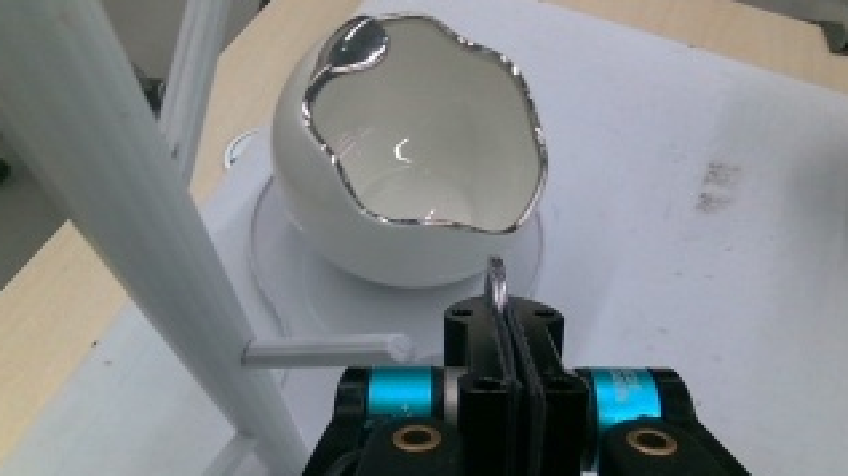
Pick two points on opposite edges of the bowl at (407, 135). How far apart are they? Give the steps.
Real size ≈ 13.3 cm
Edge pixels: (271, 151), (544, 151)
Apparent size = 544 - 271 = 273 px
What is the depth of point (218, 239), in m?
0.332
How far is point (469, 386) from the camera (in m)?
0.084
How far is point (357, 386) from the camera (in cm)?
8.9
